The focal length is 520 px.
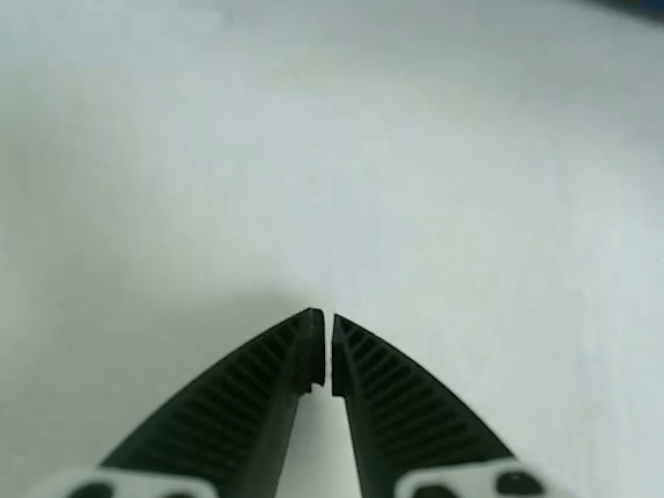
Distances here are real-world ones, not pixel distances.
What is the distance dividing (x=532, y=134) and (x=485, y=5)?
0.039 meters

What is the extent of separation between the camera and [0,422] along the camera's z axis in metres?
0.138

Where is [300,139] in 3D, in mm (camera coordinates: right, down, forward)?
(-9, -30, 143)

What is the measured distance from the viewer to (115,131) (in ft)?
0.480

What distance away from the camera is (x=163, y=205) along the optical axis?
143 millimetres

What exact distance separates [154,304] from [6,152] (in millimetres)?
59

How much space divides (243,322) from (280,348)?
0.027m

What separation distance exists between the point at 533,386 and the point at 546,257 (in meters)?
0.034

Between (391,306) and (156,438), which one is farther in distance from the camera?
(391,306)

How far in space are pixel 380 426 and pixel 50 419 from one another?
0.094m

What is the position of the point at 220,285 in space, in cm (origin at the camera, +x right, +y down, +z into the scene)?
(-2.9, 1.0, 13.9)

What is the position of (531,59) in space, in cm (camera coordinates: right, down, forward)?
(5.5, -5.2, 14.3)

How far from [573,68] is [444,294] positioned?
7.2cm

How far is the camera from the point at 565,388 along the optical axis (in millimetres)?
132

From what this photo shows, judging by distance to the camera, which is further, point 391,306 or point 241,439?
point 391,306

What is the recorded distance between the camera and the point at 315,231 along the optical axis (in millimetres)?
140

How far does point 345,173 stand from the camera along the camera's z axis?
141 mm

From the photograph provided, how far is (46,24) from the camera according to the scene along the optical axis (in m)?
0.151

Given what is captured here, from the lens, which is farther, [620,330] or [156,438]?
[620,330]

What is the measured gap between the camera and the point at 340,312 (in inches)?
5.39

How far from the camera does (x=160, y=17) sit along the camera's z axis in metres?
0.149
